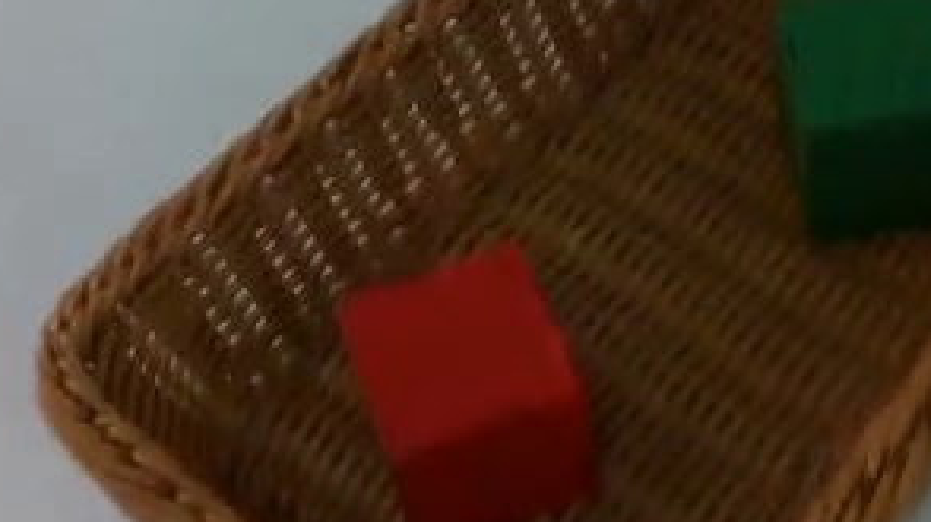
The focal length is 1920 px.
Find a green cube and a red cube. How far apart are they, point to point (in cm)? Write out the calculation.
Green cube: at (881, 61), depth: about 49.9 cm
Red cube: at (457, 352), depth: about 45.7 cm
Gap across the image: about 12.9 cm
Depth gap = 49.9 - 45.7 = 4.2 cm
Straight-line distance = sqrt(gap across the image^2 + depth gap^2) = sqrt(12.9^2 + 4.2^2) = 13.6 cm
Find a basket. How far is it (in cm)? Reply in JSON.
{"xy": [565, 99], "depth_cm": 56.7}
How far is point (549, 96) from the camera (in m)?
0.564
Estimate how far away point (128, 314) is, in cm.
48.3
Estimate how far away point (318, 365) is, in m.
0.522
